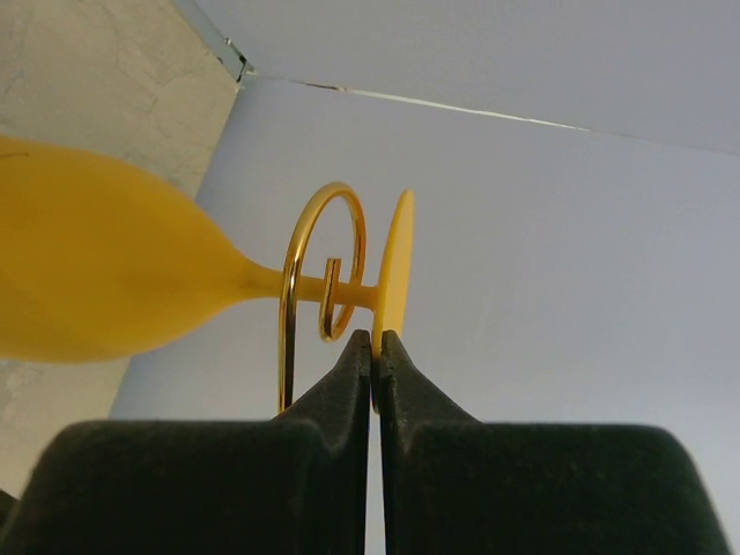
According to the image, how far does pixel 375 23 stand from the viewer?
392 millimetres

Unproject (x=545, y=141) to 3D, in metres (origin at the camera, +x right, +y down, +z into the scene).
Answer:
(0.168, -0.142, 0.453)

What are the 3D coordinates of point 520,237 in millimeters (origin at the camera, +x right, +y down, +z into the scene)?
(139, -45, 440)

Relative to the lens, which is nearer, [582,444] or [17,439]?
[582,444]

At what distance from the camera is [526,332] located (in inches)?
16.62

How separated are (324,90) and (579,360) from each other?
1.293ft

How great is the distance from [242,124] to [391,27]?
0.214 m

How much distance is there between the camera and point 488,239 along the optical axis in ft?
1.463

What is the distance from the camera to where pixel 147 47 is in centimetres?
37.5

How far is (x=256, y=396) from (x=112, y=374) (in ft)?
0.457

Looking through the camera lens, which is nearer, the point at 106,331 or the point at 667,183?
the point at 106,331

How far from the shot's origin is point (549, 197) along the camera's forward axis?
1.448 feet

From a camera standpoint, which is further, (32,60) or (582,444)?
(32,60)

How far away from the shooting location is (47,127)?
0.318m

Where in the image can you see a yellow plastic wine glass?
[93,272]

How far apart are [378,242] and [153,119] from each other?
23.6 centimetres

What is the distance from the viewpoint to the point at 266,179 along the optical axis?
1.662 ft

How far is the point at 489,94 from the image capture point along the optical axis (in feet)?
1.448
